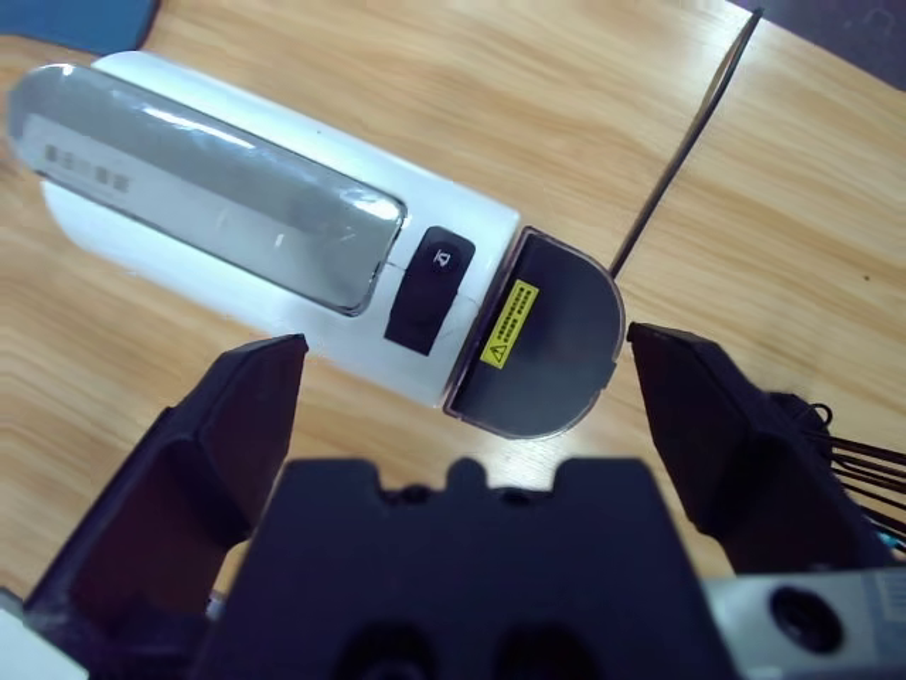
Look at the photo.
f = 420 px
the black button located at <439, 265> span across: 2.0 centimeters
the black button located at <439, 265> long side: 4.7 centimeters
